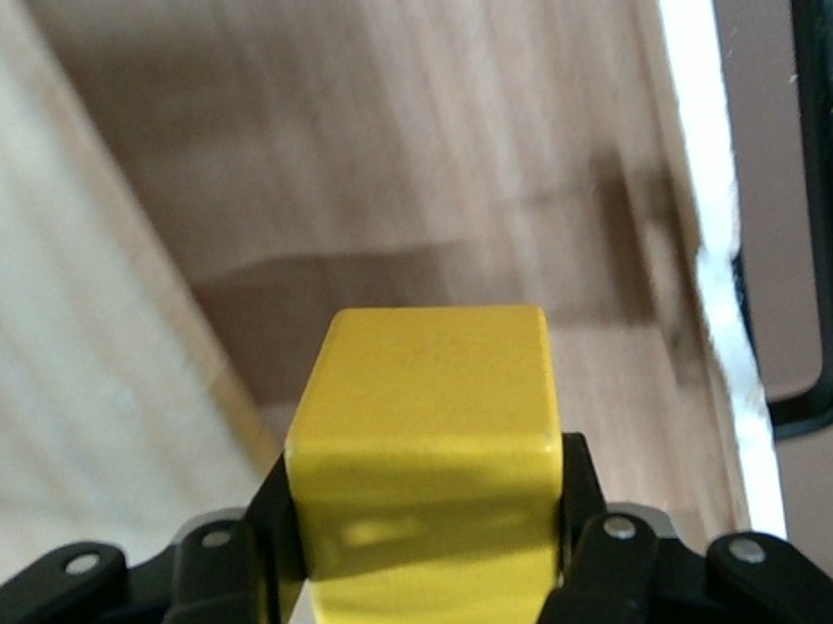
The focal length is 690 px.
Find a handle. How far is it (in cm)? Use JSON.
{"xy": [805, 412], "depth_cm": 21.2}
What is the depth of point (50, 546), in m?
0.24
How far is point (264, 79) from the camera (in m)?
0.19
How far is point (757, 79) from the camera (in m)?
0.32
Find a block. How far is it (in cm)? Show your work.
Position in the image: (425, 444)
Edge pixels: (288, 470), (560, 470)
Span in pixels = 560 - 288 = 272 px
Actual span ≈ 5.0 cm
Distance = focal length * actual span / span in pixels = 690 * 5.0 / 272 = 12.7 cm
